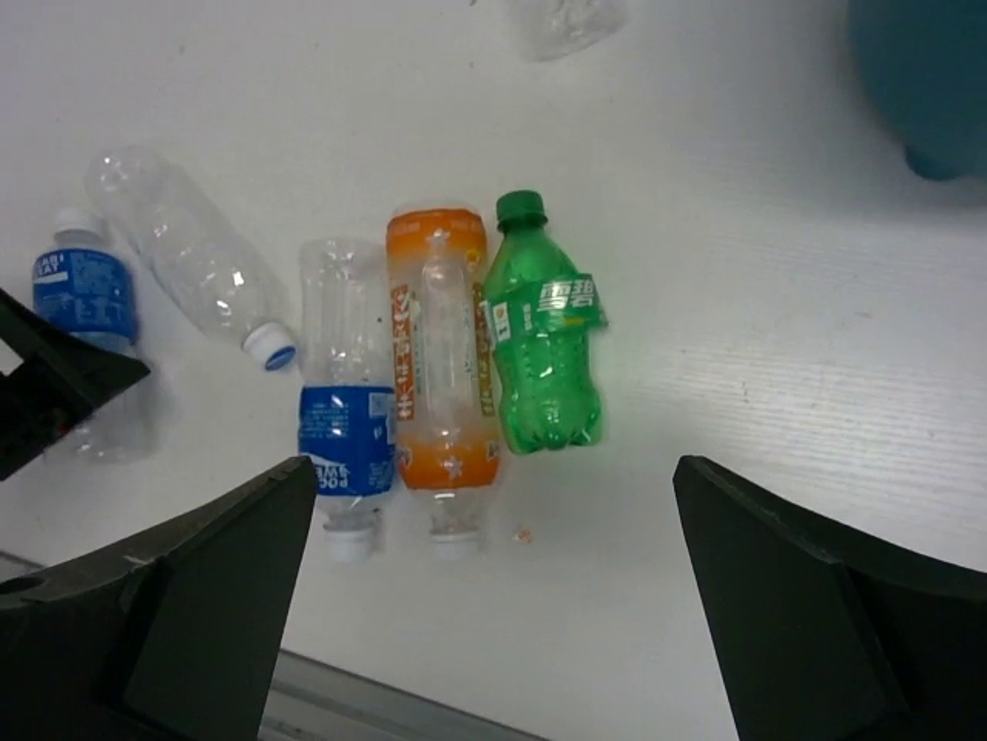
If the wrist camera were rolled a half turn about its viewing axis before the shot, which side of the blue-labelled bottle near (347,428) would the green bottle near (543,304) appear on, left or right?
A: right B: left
B

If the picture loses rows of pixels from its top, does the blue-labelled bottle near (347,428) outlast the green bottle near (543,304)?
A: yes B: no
A

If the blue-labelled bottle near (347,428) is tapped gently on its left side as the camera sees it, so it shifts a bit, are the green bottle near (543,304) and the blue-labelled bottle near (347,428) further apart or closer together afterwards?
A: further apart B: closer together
B

